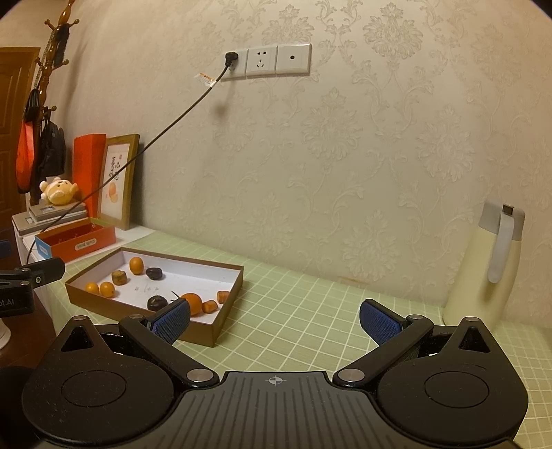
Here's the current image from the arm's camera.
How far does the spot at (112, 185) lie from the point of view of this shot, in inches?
33.2 in.
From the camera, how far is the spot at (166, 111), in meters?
0.723 m.
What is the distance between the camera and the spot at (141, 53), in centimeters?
71.5 cm.
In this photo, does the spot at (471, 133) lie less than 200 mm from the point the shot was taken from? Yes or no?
No.
